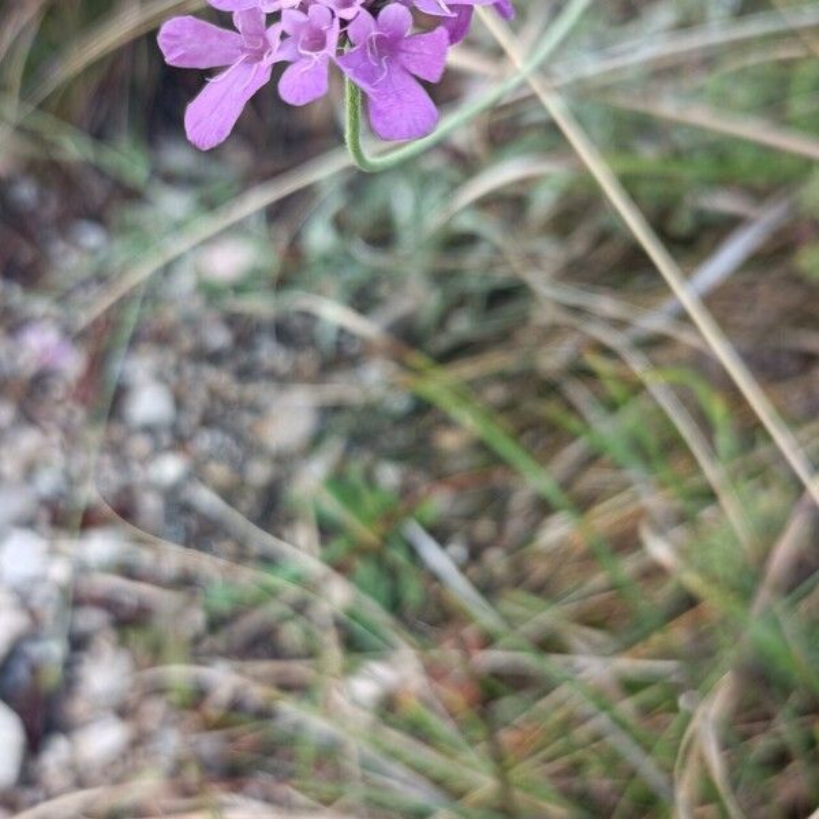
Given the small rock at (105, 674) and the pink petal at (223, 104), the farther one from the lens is the small rock.
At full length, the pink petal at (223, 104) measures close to 10 millimetres.
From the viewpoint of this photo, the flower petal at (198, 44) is 195 millimetres away.
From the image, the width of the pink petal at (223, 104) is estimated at 4 millimetres.
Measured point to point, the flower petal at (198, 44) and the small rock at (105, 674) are 146 millimetres apart.
